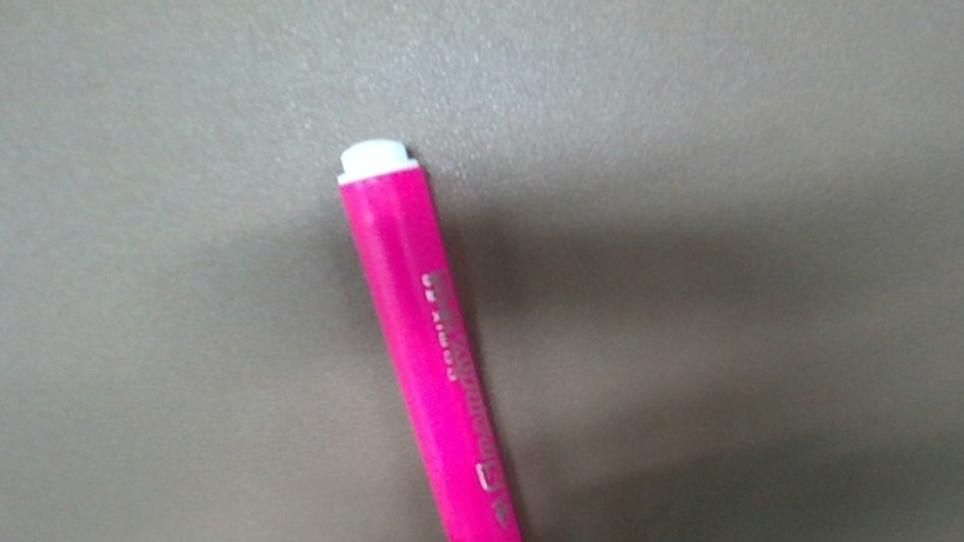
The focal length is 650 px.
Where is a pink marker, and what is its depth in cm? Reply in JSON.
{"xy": [384, 184], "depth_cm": 11.5}
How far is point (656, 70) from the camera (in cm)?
11.9
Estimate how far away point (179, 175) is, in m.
0.124
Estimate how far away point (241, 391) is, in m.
0.137
